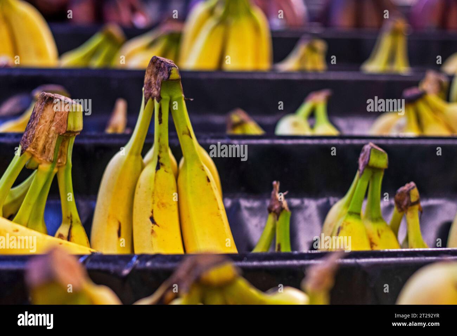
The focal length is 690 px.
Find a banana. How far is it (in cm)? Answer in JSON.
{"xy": [193, 174], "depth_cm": 57.9}
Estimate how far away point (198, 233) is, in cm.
56.2
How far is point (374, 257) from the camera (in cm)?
54.1
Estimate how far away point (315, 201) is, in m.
0.759
